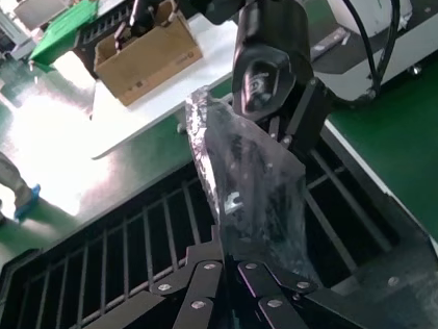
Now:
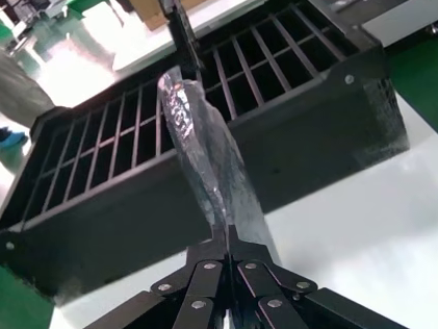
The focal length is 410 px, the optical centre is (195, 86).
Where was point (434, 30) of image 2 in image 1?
[416, 71]
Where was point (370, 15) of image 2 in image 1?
[352, 61]
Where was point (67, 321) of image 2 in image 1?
out of view
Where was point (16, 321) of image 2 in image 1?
out of view
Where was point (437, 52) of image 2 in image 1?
[421, 93]
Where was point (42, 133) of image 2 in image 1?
[10, 290]
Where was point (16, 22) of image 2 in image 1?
out of view
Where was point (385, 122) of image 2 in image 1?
[432, 309]
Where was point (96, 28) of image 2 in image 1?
[65, 69]
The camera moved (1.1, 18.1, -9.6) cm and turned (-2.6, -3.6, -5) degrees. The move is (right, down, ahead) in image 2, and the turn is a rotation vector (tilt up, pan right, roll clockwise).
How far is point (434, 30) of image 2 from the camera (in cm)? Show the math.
Match in image 1: (416, 71)
Lens distortion: small
With the camera's turn undone = (416, 71) rotated by (2.6, 3.6, 5) degrees = (452, 73)
Shift in y = 73 − 30 = 43 px
Pixels from centre = 73 − 86 = -13 px
Depth = (focal length × move down − pixels from centre × move ahead) / shift = (410 × 18.1 − (-13) × (-9.6)) / 43 = (7421 − 124.8) / 43 = 7296.2 / 43 = 169.7 cm
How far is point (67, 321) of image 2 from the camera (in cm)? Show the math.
Match in image 1: out of view, so can't triangulate
Depth by eye ≈ 57.2 cm
